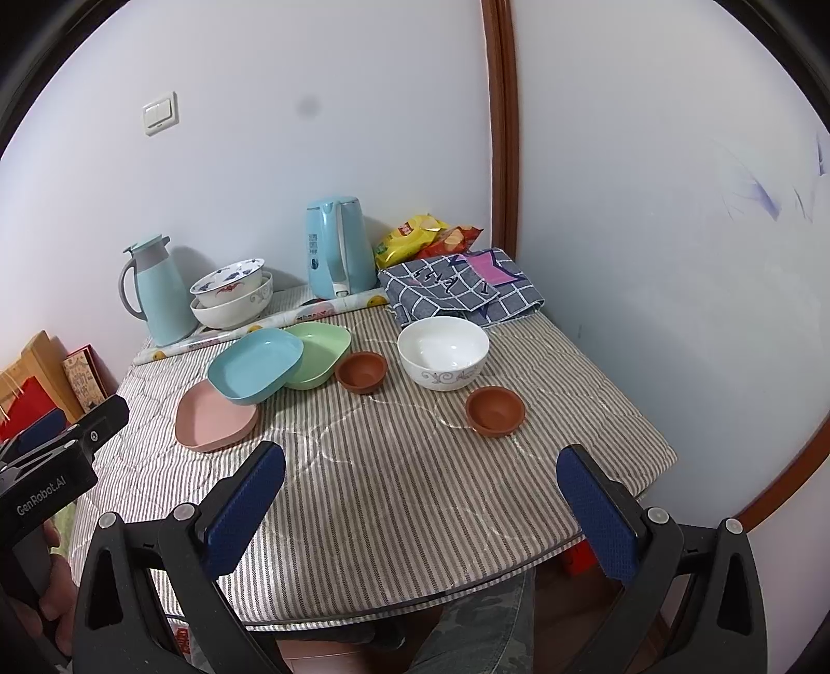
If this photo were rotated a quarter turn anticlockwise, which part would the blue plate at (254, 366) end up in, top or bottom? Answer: bottom
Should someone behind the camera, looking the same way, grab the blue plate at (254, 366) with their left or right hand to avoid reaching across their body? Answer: left
